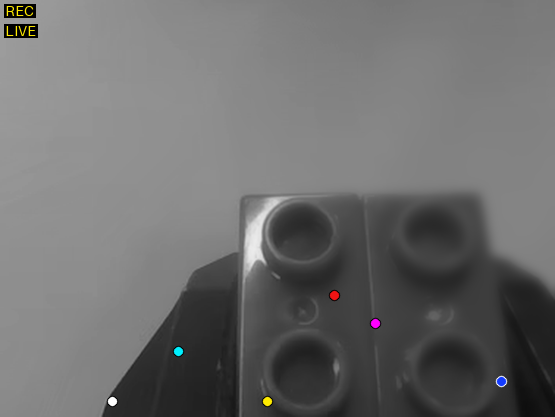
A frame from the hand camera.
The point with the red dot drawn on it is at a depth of seven centimetres.
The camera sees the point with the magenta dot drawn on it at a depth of seven centimetres.
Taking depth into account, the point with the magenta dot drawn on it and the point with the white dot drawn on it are three centimetres apart.
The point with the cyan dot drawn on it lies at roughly seven centimetres from the camera.
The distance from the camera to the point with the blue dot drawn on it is seven centimetres.
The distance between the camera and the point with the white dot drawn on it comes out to six centimetres.
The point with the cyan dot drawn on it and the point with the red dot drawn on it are two centimetres apart.
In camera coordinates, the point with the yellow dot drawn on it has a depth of seven centimetres.
